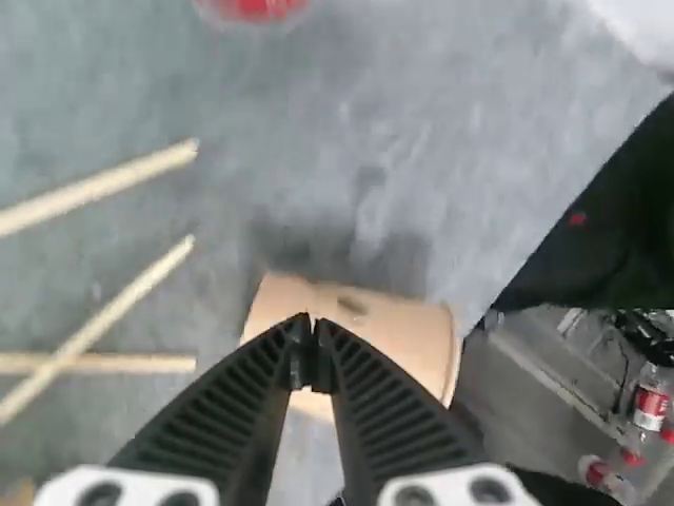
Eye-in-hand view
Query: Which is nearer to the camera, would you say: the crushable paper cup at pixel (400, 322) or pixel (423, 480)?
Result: Comparing the crushable paper cup at pixel (400, 322) with pixel (423, 480), the nearer to the camera is pixel (423, 480).
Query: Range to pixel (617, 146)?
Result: Pixel (617, 146) is at a depth of 26.9 centimetres.
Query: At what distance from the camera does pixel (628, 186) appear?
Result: The distance from the camera to pixel (628, 186) is 62.5 centimetres.
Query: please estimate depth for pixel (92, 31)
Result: Measured from the camera, pixel (92, 31) is 22.0 centimetres away.
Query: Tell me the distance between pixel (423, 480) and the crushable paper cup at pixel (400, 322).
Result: The real-world distance between pixel (423, 480) and the crushable paper cup at pixel (400, 322) is approximately 12.2 centimetres.
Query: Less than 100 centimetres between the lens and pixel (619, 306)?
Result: Yes.
